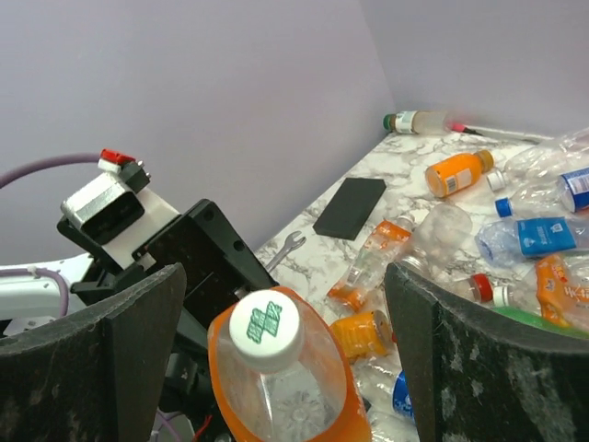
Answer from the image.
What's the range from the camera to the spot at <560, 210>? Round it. about 55 cm
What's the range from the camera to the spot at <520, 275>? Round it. about 52 cm
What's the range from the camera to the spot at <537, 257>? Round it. about 51 cm
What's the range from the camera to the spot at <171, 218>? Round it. about 28 cm
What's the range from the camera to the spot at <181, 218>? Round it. about 27 cm
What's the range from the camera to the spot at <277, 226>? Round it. about 91 cm
